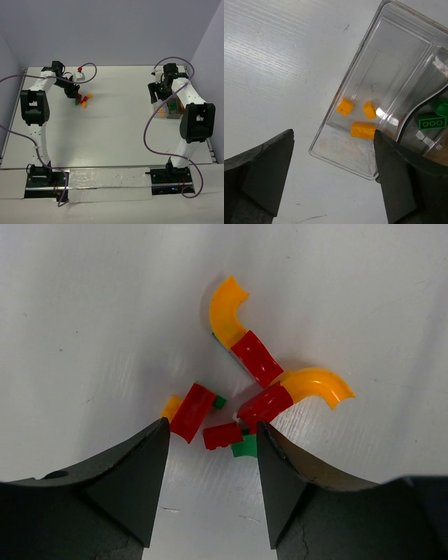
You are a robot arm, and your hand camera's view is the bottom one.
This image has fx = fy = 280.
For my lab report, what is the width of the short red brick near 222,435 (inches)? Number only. 0.6
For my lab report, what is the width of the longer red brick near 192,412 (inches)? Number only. 0.6
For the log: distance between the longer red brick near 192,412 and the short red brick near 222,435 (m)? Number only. 0.026
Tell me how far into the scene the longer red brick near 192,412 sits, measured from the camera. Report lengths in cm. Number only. 16.4
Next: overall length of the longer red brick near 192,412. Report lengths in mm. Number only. 32
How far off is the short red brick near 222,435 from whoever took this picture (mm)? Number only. 174
